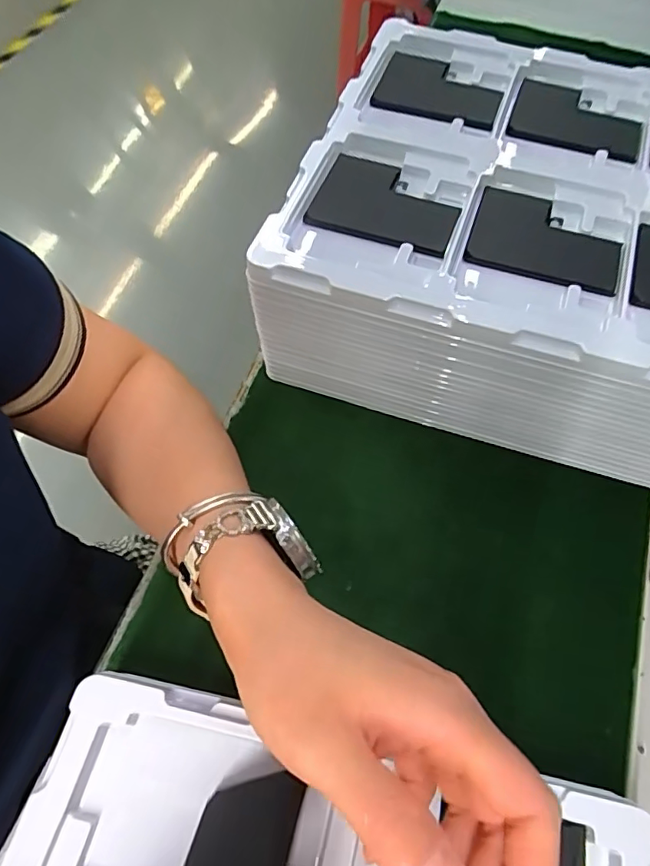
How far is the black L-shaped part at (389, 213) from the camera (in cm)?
32.7
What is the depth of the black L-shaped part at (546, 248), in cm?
31.6
